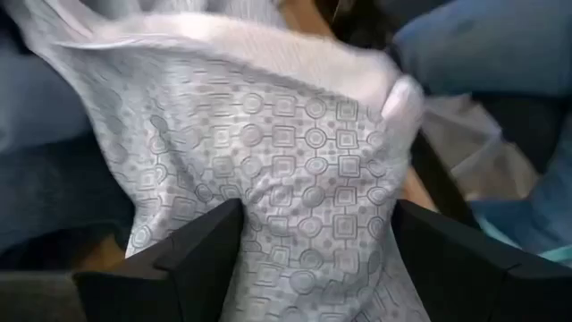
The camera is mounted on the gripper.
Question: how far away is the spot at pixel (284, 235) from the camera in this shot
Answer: 9 cm.

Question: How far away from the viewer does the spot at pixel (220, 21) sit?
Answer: 11 cm.

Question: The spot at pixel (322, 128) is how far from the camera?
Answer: 10 cm.

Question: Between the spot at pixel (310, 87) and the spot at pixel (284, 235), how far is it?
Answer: 5 cm.

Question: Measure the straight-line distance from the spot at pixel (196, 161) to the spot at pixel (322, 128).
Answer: 4 cm.

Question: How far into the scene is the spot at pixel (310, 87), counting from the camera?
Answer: 10 cm.

